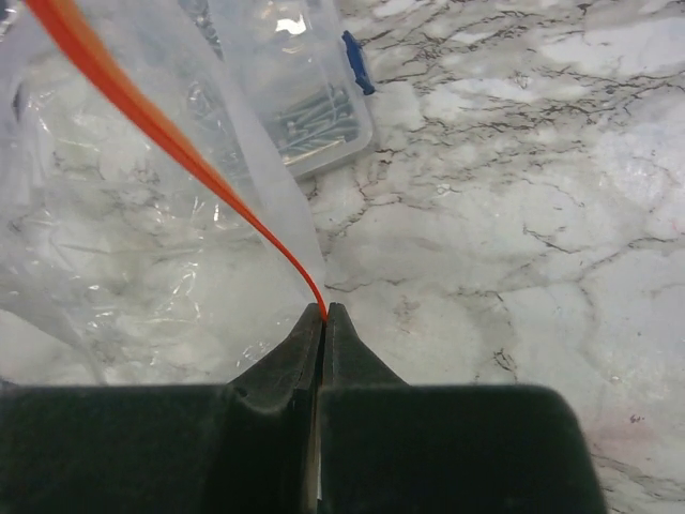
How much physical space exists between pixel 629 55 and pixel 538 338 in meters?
0.149

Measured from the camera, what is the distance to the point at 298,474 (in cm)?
6.1

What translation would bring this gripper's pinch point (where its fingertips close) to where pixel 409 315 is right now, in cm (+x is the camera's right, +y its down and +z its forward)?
(4.5, 1.4, 10.4)

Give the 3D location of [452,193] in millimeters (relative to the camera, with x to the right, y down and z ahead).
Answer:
(61, -37, 239)

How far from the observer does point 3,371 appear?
0.403 metres

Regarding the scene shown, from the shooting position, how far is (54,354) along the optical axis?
0.374m

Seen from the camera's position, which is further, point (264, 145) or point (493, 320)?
point (264, 145)

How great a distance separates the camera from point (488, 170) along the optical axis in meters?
0.230

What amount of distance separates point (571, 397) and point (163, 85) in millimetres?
328

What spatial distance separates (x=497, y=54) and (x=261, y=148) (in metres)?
0.149

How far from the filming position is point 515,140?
22.4 centimetres

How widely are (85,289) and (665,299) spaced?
0.407 metres

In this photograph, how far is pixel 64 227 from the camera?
0.357 metres

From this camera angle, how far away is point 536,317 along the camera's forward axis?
0.227 m

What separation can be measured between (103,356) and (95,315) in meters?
0.035

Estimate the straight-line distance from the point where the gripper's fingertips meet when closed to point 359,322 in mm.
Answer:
119

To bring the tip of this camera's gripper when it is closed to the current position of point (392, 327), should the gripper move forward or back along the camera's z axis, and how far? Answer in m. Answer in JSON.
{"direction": "forward", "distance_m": 0.108}

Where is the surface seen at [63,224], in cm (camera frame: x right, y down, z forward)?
(-24.2, -3.0, 35.7)

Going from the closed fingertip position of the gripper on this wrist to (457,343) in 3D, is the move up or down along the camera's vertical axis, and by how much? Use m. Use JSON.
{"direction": "down", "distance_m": 0.029}

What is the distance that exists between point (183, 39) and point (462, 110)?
199mm

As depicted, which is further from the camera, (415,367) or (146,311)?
(146,311)

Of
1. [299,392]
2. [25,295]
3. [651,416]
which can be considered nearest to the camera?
[299,392]

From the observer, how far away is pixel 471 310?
23.9cm

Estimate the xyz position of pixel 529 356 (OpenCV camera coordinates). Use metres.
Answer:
(0.101, 0.053, 0.230)

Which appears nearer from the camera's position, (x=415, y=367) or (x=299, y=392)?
(x=299, y=392)

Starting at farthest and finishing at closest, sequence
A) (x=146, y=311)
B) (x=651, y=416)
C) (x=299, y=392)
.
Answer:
(x=146, y=311), (x=651, y=416), (x=299, y=392)

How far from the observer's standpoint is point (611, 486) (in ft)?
0.722
